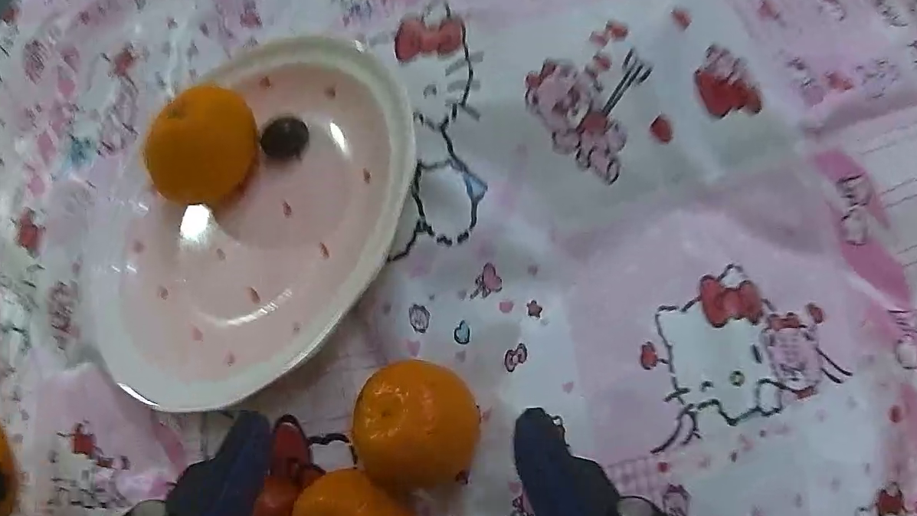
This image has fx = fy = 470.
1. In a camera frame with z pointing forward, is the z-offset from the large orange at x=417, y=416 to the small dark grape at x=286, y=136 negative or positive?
positive
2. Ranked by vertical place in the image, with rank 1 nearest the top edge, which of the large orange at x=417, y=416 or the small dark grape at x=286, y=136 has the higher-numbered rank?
the large orange
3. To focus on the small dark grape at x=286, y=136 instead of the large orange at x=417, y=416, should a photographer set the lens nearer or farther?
farther
